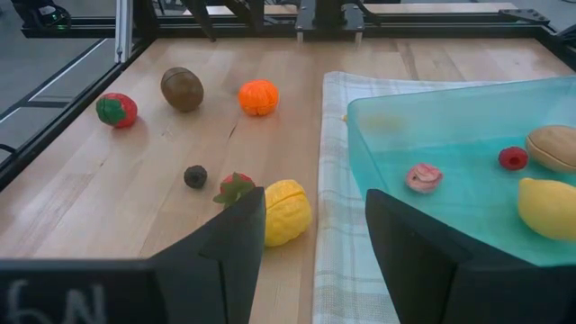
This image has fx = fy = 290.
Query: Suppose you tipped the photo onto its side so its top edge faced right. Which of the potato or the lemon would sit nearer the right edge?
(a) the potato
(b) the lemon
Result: a
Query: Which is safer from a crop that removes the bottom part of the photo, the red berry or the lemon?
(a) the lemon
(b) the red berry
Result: b
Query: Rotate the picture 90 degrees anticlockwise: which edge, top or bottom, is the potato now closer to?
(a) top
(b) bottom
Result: a
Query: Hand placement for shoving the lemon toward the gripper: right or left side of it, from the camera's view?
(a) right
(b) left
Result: a
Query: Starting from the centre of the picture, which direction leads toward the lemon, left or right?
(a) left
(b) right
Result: b
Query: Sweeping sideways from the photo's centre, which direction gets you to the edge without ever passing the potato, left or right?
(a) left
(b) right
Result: a
